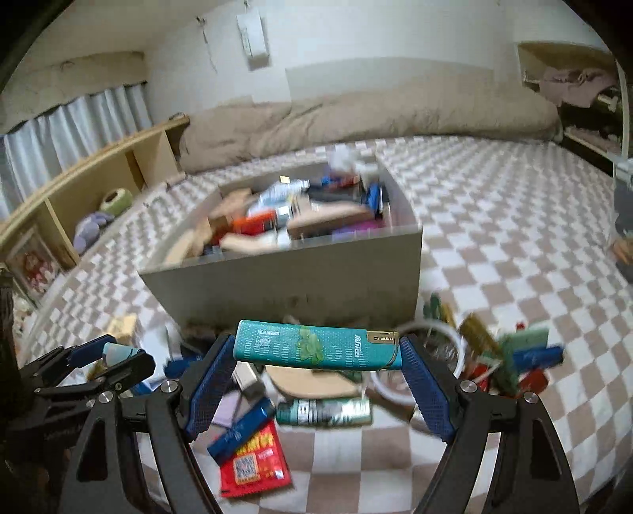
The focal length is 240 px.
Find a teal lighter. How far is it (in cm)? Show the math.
Pixel: (317, 346)
Edge pixels: (314, 369), (317, 326)
Size in the image = sqrt((317 - 314)^2 + (369 - 326)^2) = 43 px
Physical size ≈ 2.1 cm
Depth = focal length * physical size / size in the image = 240 * 2.1 / 43 = 11.7 cm
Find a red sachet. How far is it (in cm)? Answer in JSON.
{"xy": [255, 463], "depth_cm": 14.9}
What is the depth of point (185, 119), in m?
0.968
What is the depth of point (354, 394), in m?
0.185
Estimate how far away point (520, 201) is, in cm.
37.6
